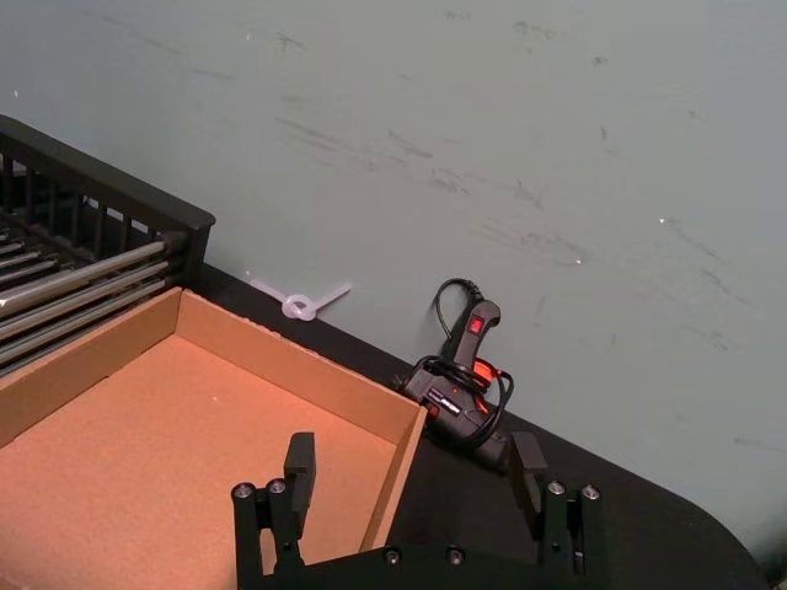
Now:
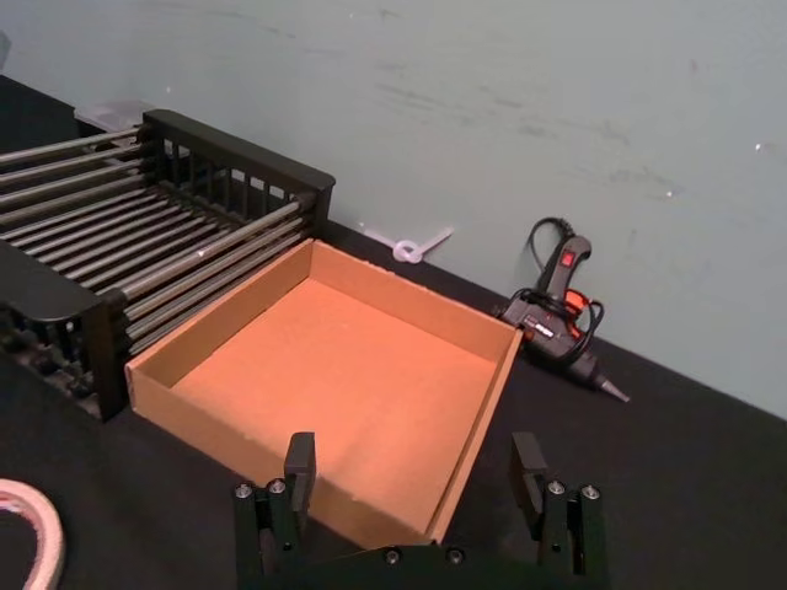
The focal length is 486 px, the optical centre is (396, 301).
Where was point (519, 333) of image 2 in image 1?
[424, 411]
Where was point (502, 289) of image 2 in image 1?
[404, 354]
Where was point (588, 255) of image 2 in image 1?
[497, 321]
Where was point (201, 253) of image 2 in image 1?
[1, 303]
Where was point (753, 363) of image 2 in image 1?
[654, 438]
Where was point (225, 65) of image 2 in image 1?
[90, 75]
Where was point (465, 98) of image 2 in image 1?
[371, 143]
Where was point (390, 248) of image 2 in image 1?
[279, 302]
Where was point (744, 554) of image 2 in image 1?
out of view
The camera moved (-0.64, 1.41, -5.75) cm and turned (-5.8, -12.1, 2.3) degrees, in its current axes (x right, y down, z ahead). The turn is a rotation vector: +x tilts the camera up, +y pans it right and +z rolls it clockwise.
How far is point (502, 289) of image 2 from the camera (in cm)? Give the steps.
In image 1: (404, 354)
Lens distortion: small
Corrected for the turn = (404, 354) rotated by (5.8, 12.1, -2.3) degrees = (509, 303)
Shift in y = 303 - 289 = 14 px
Pixels from centre = 303 - 301 = 2 px
Depth = (focal length * move down - pixels from centre * move ahead) / shift = (486 * 1.41 - 2 * (-5.75)) / 14 = (685.26 - (-11.5)) / 14 = 696.76 / 14 = 49.8 cm
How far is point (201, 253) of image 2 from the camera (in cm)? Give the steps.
In image 1: (1, 303)
Lens distortion: small
Corrected for the turn = (1, 303) rotated by (5.8, 12.1, -2.3) degrees = (147, 268)
Shift in x = 147 - 201 = -54 px
Pixels from centre = 147 - 396 = -249 px
Depth = (focal length * move right - pixels from centre * move ahead) / shift = (486 * (-0.64) - (-249) * (-5.75)) / (-54) = (-311.04 - 1431.75) / (-54) = -1742.79 / (-54) = 32.3 cm
